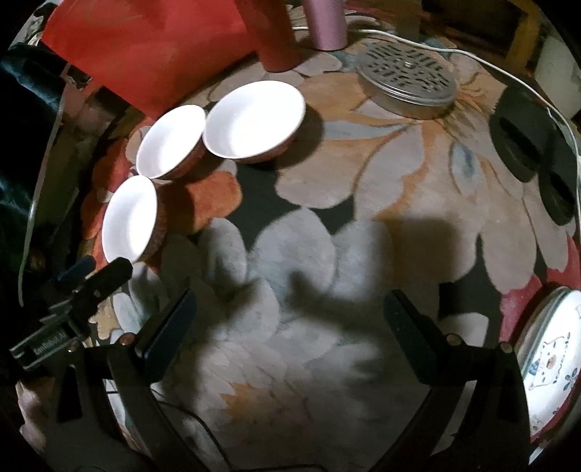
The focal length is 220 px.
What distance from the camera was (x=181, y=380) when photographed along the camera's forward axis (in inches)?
7.96

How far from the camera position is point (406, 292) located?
176 mm

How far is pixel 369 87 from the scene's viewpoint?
211 mm

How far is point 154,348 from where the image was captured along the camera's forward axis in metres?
0.064

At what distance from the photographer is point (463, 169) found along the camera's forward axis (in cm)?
18.5

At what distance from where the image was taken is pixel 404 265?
183 mm

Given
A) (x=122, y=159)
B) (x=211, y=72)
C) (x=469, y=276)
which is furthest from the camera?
(x=122, y=159)

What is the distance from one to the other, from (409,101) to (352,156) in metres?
0.097

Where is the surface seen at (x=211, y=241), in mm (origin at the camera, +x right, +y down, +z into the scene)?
(-82, 12, 234)

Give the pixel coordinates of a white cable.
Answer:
(472, 55)

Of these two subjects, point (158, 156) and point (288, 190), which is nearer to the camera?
point (288, 190)

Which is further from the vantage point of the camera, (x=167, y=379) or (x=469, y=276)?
(x=167, y=379)

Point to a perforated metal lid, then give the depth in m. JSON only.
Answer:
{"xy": [409, 82], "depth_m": 0.186}

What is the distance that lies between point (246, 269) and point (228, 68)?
0.350m

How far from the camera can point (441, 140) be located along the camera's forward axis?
0.199 m

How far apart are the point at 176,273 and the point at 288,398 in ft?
0.604

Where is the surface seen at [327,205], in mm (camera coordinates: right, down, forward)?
(40, -25, 213)

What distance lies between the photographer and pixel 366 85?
216mm

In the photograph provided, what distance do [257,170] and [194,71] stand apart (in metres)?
0.219
